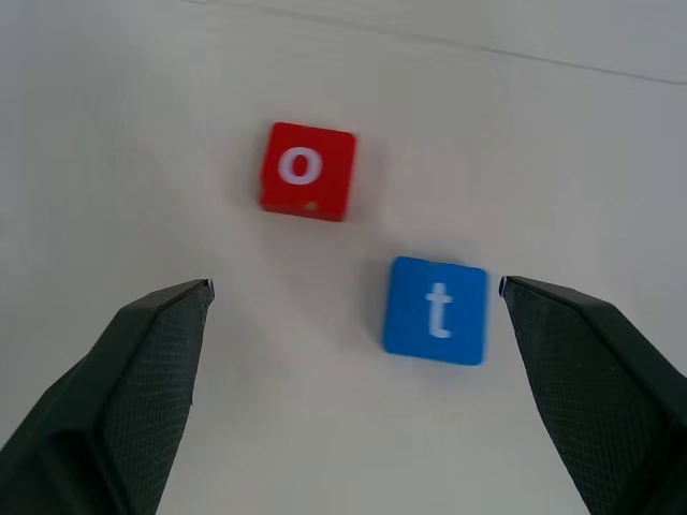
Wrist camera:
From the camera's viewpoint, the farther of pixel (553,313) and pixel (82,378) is pixel (553,313).
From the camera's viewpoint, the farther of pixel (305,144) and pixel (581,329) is pixel (305,144).
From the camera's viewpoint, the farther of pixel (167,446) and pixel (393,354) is pixel (393,354).
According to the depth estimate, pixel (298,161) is 17.5 cm from the camera.
